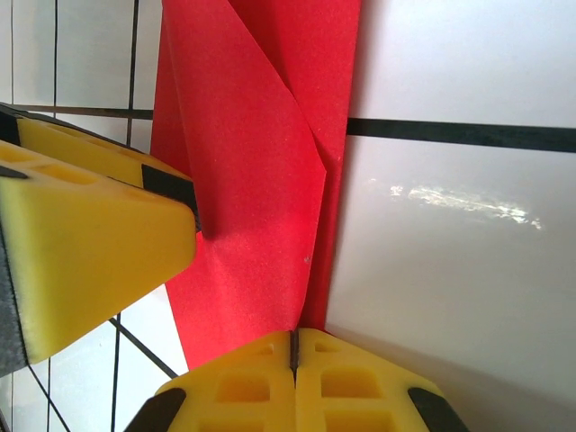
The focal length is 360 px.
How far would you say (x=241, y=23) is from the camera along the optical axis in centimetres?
9.8

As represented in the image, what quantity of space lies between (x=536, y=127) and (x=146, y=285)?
0.277 ft

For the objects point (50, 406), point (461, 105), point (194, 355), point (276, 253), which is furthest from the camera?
point (50, 406)

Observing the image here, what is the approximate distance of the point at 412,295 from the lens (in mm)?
76

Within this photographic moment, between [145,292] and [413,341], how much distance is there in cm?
6.1

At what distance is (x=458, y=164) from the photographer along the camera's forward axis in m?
0.069

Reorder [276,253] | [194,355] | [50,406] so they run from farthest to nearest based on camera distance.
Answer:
[50,406]
[194,355]
[276,253]

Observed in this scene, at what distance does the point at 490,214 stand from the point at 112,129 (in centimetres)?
16.2

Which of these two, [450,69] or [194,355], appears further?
[194,355]

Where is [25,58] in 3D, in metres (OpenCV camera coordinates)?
(-0.186, -0.114, 0.250)

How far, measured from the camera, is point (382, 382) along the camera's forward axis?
0.213 feet

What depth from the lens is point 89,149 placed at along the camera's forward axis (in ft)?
0.363

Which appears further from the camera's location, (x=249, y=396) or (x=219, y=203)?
(x=219, y=203)

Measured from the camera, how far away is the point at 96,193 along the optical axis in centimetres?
7.1

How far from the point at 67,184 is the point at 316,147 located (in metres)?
0.054

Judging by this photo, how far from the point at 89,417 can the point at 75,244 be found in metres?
0.187

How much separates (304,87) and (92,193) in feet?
0.178

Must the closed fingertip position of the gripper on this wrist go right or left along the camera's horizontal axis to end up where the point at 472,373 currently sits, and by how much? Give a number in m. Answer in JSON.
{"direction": "right", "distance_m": 0.034}

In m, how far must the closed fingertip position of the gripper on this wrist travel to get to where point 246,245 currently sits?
0.032

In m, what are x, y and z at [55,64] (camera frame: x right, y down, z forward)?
(-0.140, -0.094, 0.212)

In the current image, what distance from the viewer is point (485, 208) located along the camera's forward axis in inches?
2.61

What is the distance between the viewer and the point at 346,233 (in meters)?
0.086

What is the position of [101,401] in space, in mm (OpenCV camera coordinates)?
(-101, 98, 190)

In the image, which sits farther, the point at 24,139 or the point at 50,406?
the point at 50,406

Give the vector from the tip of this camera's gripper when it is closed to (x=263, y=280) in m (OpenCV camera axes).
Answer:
(-0.009, -0.017, 0.007)

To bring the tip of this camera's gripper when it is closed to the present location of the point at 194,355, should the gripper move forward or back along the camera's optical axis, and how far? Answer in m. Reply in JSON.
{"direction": "forward", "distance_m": 0.032}

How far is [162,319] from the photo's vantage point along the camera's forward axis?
0.144m
